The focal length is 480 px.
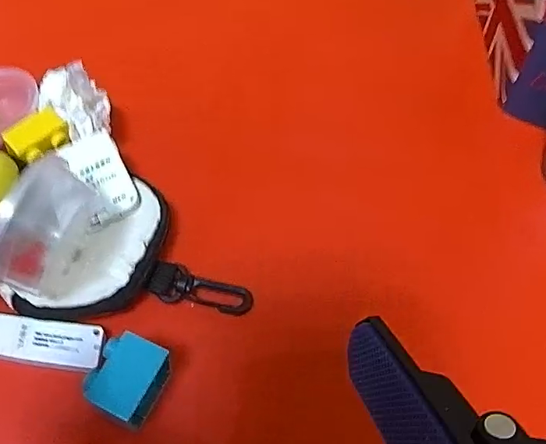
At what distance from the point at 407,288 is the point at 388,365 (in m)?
0.139

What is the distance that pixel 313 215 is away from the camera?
0.814 feet

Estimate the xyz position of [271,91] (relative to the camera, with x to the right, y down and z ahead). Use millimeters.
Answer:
(1, -81, 295)

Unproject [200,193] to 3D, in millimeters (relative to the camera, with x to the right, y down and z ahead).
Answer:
(-37, -15, 247)

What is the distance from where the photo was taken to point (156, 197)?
22.3 cm

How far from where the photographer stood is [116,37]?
1.021 ft

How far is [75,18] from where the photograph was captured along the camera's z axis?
322 mm

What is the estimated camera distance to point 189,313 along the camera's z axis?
210 mm

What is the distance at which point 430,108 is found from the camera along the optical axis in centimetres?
30.8

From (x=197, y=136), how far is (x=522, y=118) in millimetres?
235

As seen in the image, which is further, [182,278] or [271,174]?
[271,174]

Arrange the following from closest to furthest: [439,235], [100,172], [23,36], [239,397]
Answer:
[239,397] → [100,172] → [439,235] → [23,36]

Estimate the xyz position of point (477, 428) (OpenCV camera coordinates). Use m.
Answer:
(0.040, 0.038, 0.078)

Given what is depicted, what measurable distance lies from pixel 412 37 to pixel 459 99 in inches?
2.79

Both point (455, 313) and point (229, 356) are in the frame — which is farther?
point (455, 313)

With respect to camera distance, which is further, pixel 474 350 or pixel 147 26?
pixel 147 26

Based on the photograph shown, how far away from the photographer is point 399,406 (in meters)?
0.094

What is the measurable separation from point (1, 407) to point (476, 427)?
0.600ft

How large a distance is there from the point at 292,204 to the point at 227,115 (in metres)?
0.071

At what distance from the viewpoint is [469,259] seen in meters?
0.246

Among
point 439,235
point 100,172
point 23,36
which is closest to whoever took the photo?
point 100,172

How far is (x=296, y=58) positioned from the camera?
318 millimetres

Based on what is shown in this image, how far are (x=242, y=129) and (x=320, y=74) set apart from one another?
0.076m
